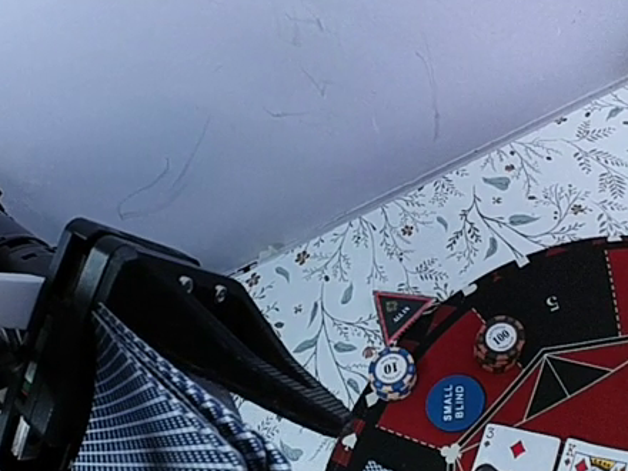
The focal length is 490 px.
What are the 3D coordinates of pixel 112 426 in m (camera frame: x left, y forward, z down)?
(0.054, 0.117, 0.052)

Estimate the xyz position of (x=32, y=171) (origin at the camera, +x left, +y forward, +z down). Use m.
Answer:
(0.326, 0.497, -0.077)

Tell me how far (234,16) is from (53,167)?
26.8cm

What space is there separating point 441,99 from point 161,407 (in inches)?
21.07

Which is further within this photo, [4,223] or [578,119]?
[578,119]

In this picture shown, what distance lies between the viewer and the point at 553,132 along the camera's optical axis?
20.27 inches

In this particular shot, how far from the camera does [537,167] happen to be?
49.4cm

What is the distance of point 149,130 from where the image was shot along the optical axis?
503 mm

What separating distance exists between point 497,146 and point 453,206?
10.7 centimetres

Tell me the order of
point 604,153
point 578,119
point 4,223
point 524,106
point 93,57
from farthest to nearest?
point 524,106 → point 578,119 → point 604,153 → point 93,57 → point 4,223

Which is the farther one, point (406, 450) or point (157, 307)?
point (406, 450)

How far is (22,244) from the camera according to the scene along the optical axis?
0.18 meters

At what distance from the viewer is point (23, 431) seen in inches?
5.34

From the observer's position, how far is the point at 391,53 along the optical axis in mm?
505

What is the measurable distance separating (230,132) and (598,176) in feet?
1.32

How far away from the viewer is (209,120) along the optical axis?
513mm

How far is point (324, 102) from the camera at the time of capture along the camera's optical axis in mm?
528

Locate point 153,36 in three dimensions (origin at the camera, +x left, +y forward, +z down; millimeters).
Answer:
(156, 438, -200)

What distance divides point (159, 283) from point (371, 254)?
1.304 feet

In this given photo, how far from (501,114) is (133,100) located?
0.44 m

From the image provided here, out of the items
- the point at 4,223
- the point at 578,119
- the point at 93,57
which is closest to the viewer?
the point at 4,223

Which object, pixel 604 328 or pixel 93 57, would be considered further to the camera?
pixel 93 57

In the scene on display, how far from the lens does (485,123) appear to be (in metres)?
0.59
